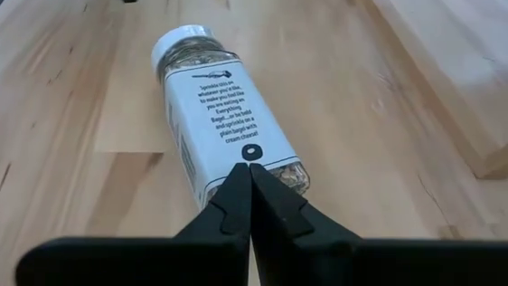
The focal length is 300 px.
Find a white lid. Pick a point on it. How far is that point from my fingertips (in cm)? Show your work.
Where the fingertips would meet: at (250, 181), depth ≈ 10.9 cm
White lid: at (189, 31), depth ≈ 15.5 cm
Ahead = object depth − fingertip depth = 15.5 − 10.9 = 4.6 cm
Right of the fingertips ≈ -2.8 cm
Down from the fingertips ≈ -7.1 cm
Distance = √(ahead² + right² + down²) = √(4.6² + (-2.8)² + (-7.1)²) = 8.9 cm
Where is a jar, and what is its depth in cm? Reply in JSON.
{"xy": [227, 132], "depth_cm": 11.6}
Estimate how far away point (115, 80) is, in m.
0.15
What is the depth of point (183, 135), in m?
0.12
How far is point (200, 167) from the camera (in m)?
0.11
